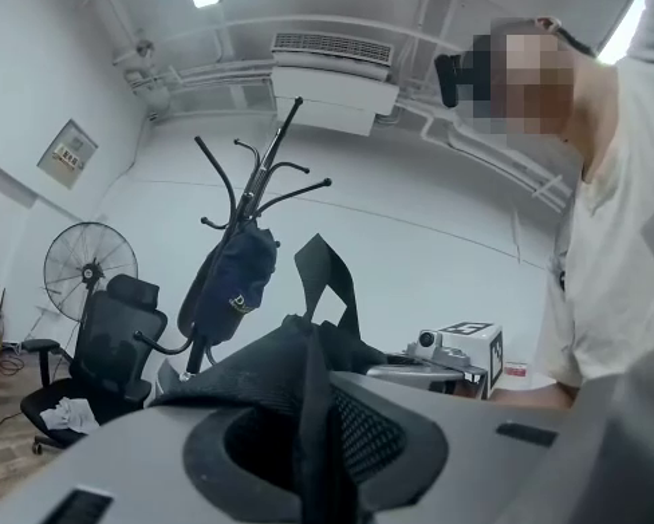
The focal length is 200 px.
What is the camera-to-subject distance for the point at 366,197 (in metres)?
1.636

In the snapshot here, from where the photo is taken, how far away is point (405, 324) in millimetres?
1388

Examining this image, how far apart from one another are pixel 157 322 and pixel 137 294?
0.729 ft

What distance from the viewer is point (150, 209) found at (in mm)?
1503

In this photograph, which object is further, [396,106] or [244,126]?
[244,126]

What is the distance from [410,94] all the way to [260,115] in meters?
1.497

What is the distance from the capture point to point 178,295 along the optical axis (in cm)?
132.3

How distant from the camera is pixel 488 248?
1616mm

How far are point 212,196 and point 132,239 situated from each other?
35.74 inches

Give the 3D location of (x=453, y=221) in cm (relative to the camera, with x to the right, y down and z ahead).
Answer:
(111.7, -35.5, 164.6)

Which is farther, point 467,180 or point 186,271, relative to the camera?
point 467,180

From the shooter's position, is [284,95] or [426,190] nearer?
[284,95]

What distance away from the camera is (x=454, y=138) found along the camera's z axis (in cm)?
142.5

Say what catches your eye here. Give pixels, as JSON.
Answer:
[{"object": "fan", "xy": [87, 274]}]

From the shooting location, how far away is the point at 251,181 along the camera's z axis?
502mm

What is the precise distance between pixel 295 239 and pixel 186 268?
0.909m

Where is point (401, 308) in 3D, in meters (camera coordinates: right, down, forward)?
(0.541, 0.336, 1.417)

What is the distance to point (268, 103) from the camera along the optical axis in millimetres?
1828
